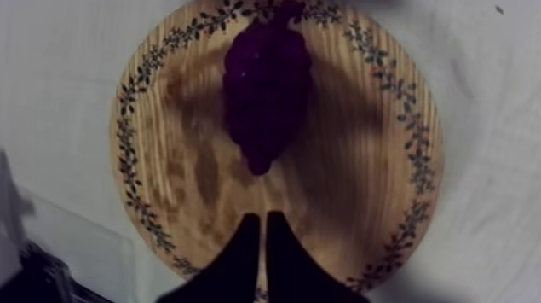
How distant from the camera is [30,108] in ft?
1.109

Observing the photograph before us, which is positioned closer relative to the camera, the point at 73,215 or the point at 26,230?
the point at 73,215

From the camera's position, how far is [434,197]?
25.1cm

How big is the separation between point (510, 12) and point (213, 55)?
260 millimetres

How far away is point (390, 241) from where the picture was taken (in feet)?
0.894

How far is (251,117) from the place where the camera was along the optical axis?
0.233 m

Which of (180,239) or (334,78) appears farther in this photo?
(180,239)

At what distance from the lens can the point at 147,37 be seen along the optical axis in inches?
10.67

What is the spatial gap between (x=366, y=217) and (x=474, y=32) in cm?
18.4

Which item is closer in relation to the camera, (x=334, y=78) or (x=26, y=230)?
(x=334, y=78)

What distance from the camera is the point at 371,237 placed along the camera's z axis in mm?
278

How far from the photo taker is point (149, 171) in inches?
12.24

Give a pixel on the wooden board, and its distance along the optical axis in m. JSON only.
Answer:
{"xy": [353, 184], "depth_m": 0.272}

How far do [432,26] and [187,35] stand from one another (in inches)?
8.01

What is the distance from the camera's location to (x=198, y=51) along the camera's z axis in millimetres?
268

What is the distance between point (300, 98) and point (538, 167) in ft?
0.770

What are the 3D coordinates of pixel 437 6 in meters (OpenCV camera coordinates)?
(0.133, -0.116, 0.222)

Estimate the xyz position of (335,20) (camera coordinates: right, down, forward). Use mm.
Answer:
(49, -100, 235)
